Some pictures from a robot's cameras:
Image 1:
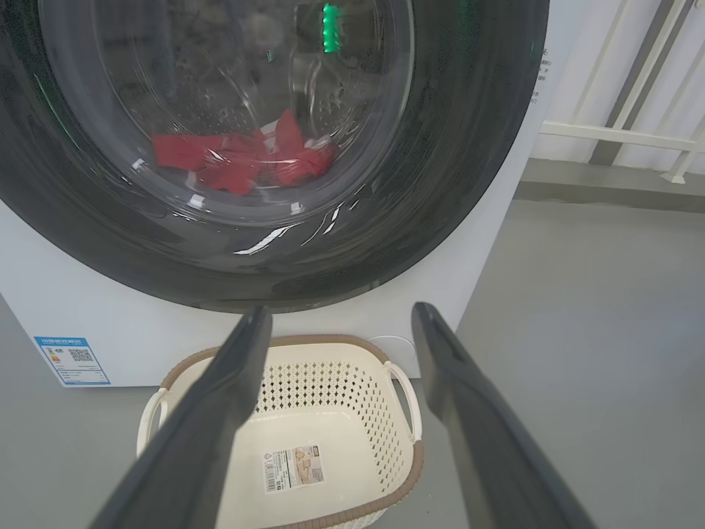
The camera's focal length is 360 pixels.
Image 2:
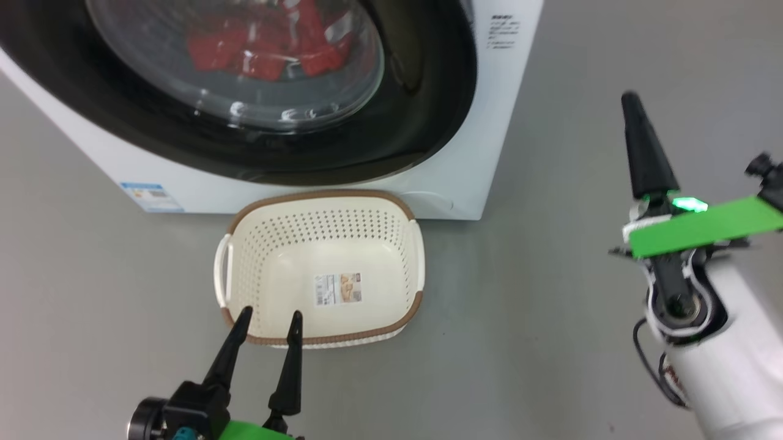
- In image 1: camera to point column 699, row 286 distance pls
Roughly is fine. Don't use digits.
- Ninety-two centimetres.
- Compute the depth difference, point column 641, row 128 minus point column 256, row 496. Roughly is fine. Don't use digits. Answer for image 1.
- Eighty-five centimetres.
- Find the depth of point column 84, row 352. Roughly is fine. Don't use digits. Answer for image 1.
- Forty-seven centimetres.
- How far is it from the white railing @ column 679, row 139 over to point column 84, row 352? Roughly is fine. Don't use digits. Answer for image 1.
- One hundred eighty-nine centimetres.
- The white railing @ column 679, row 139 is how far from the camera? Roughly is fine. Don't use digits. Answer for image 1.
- One hundred thirty-two centimetres.
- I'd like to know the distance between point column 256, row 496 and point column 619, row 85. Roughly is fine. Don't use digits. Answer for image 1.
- One hundred fifty-six centimetres.
